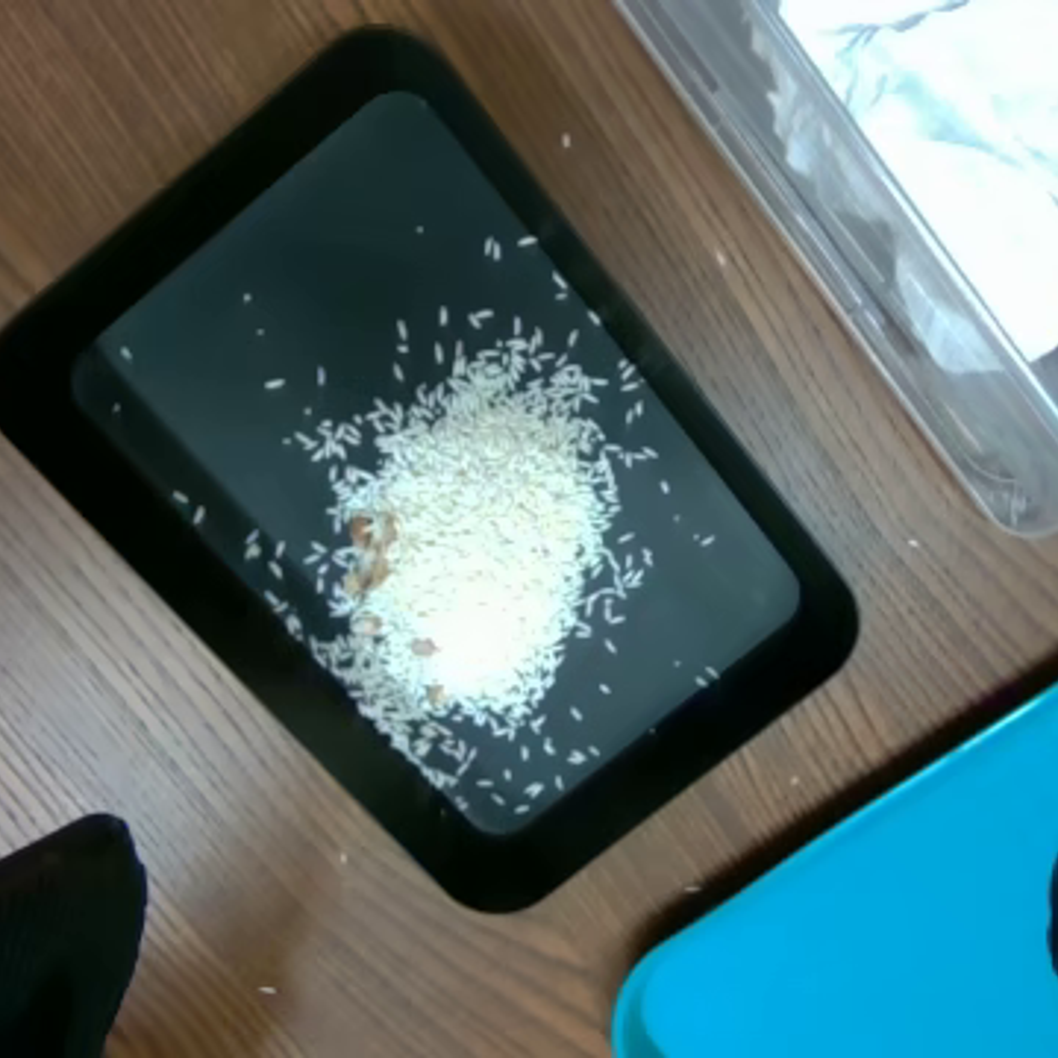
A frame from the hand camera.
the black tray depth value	13 inches.
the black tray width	8 inches.
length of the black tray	12 inches.
